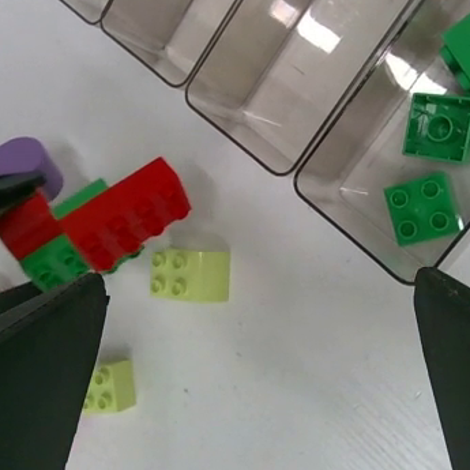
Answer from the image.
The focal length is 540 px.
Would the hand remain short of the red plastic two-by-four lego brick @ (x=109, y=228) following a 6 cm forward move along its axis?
yes
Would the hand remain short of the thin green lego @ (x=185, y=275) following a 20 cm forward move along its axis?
no
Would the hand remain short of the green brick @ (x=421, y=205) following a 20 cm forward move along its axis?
no
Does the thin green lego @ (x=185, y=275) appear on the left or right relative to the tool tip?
left
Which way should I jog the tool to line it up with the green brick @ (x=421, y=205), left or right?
right
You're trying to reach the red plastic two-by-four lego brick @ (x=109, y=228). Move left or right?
left
